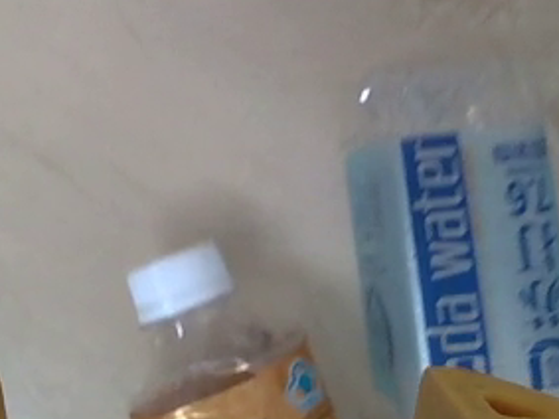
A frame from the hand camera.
Could a parallel gripper set to 4 centimetres close around the white cap?
1. No 2. Yes
2
How much length does the white cap have?
1. 7.8 centimetres 2. 2.9 centimetres 3. 4.7 centimetres
2
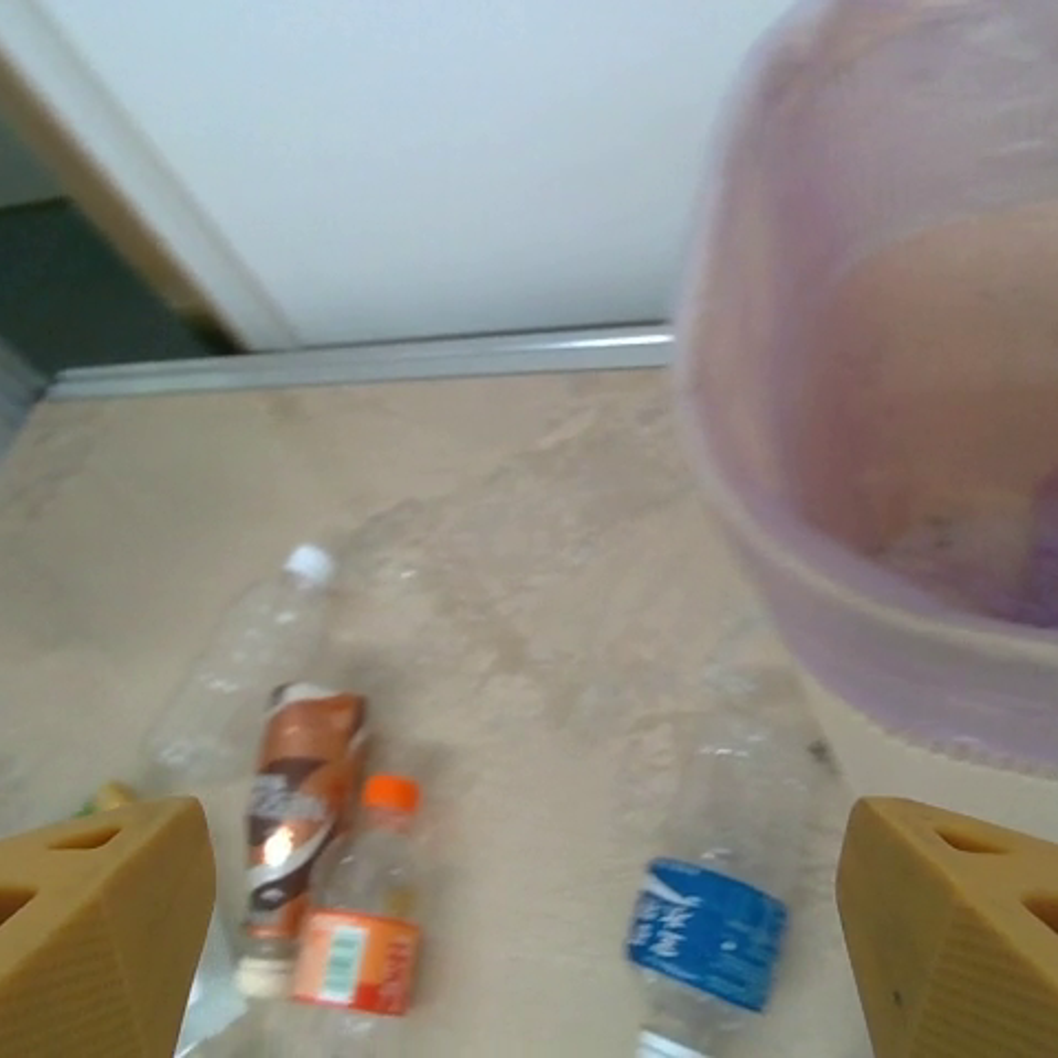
Could a parallel gripper set to 2.7 centimetres close around the brown-label bottle?
1. No 2. Yes
1
How much length does the brown-label bottle have?
1. 19.0 centimetres 2. 13.3 centimetres
2
